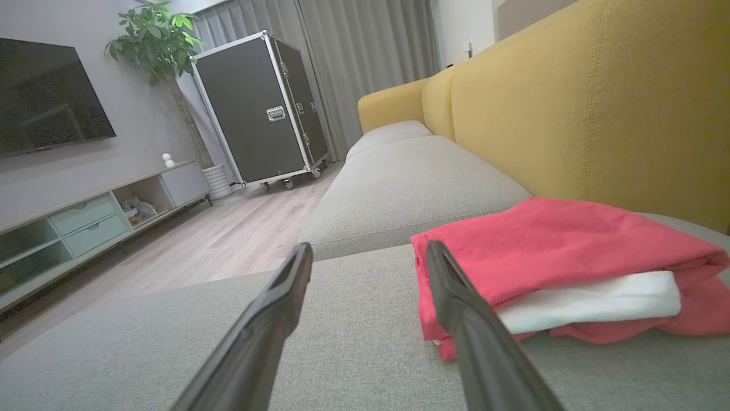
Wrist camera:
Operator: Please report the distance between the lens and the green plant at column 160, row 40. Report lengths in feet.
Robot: approx. 8.2 feet
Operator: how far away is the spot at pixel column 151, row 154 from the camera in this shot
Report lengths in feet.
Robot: approx. 8.8 feet
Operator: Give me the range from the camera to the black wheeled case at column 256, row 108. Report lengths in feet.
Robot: approx. 8.0 feet
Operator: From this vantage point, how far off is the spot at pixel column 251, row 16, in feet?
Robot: approx. 10.3 feet
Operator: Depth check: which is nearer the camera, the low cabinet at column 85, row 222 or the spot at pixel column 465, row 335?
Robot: the spot at pixel column 465, row 335
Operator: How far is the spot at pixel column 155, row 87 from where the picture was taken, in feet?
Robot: approx. 9.4 feet
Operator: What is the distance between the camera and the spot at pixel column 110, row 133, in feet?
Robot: approx. 7.3 feet
